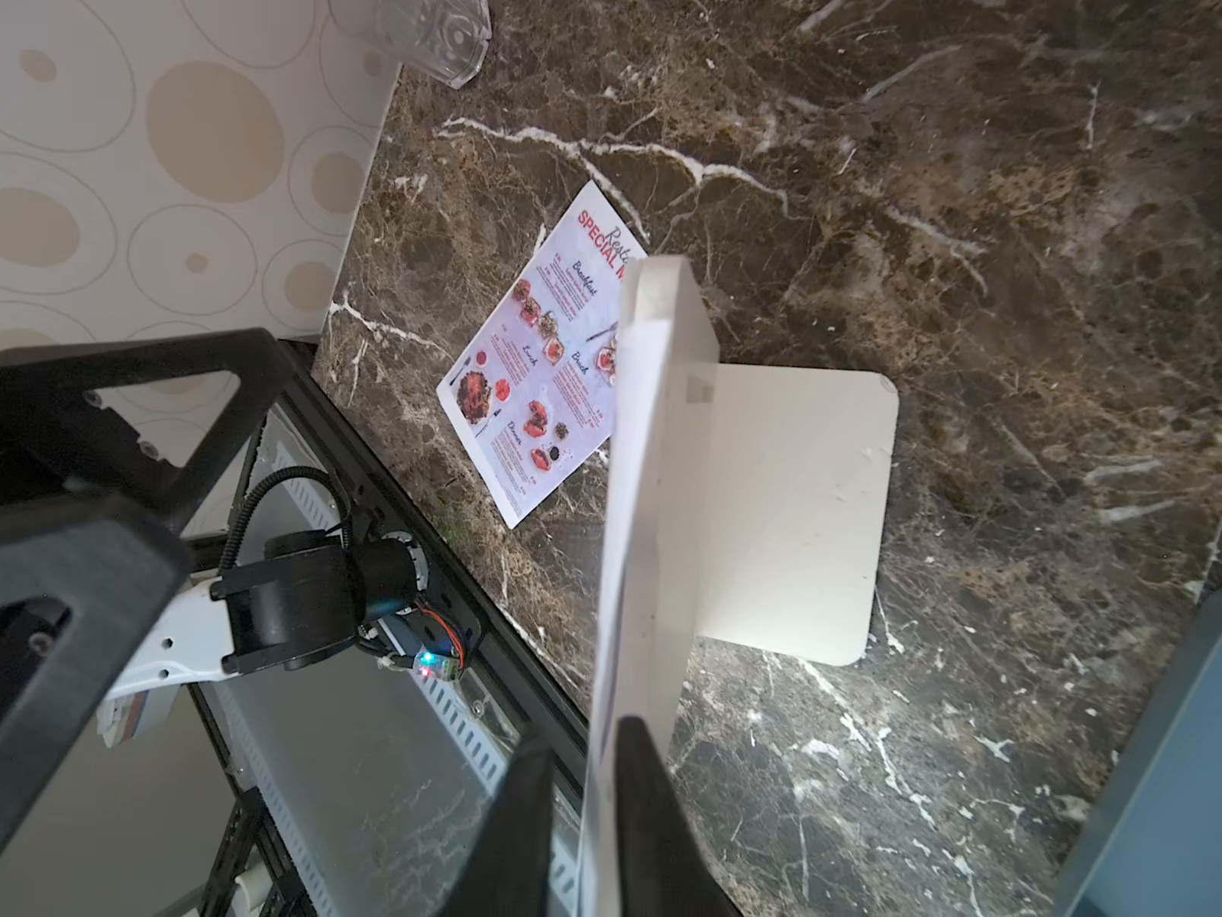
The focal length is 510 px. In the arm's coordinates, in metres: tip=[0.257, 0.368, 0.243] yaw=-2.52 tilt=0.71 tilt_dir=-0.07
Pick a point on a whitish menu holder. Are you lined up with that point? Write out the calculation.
Whitish menu holder: at (750, 453)
Spot straight below the gripper: (810, 545)
Offset right in the picture ≈ -0.031 m
Offset up in the picture ≈ 0.047 m
Picture right, in the arm's axes = (cos(yaw), sin(yaw)) = (cos(-2.52), sin(-2.52)) = (-0.813, -0.582)
Picture up, in the arm's axes = (-sin(yaw), cos(yaw)) = (0.582, -0.813)
Move = offset right × picture right + offset up × picture up = -0.031 × (-0.813, -0.582) + 0.047 × (0.582, -0.813) = (0.053, -0.020) m
Target = tip + move = (0.257, 0.368) + (0.053, -0.020) = (0.310, 0.348) m
Length of the move = √(0.053² + (-0.020)²) = 0.057 m
Lined up (within 0.02 m)? 0.057 ≥ 0.02, so no
